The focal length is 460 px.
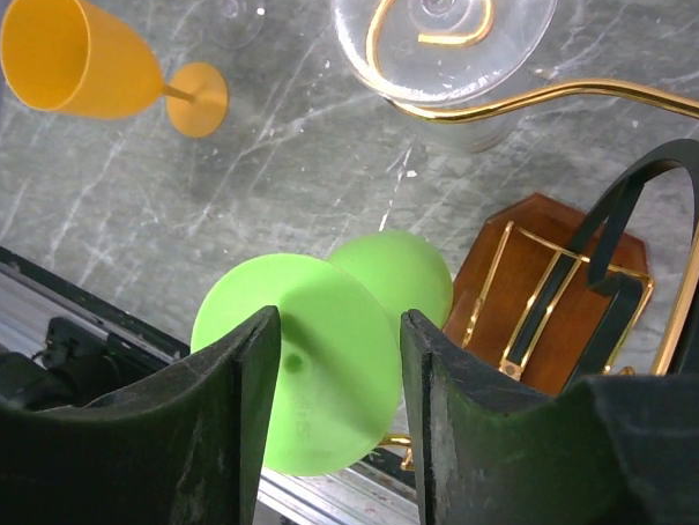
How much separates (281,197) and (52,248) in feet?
1.045

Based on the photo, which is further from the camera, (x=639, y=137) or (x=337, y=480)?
(x=337, y=480)

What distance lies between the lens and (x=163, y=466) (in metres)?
0.068

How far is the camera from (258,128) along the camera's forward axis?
1.463 feet

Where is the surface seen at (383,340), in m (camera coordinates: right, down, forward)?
(0.010, 0.024, 0.139)

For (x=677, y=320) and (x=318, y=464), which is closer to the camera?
(x=677, y=320)

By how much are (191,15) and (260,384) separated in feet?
1.503

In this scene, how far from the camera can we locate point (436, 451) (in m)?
0.096

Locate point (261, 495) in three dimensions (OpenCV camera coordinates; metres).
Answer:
(-0.095, 0.251, 0.491)

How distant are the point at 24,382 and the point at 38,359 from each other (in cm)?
17.9

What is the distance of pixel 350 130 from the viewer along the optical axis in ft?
1.362

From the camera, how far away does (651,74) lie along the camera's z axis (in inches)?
13.15

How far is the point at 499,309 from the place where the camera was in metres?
0.375

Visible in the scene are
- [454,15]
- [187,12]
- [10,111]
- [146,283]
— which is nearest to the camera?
[454,15]

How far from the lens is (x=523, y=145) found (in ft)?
1.210

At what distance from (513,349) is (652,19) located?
0.270 m

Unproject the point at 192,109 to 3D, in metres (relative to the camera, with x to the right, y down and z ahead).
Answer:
(-0.161, -0.157, 0.465)

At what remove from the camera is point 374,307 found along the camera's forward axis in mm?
138

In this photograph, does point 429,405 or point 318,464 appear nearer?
point 429,405

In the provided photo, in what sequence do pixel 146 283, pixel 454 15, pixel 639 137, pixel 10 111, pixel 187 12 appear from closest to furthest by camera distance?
pixel 454 15, pixel 639 137, pixel 187 12, pixel 146 283, pixel 10 111

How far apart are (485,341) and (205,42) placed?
0.395 metres

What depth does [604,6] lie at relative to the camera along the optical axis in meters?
0.339

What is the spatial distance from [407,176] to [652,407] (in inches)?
14.98
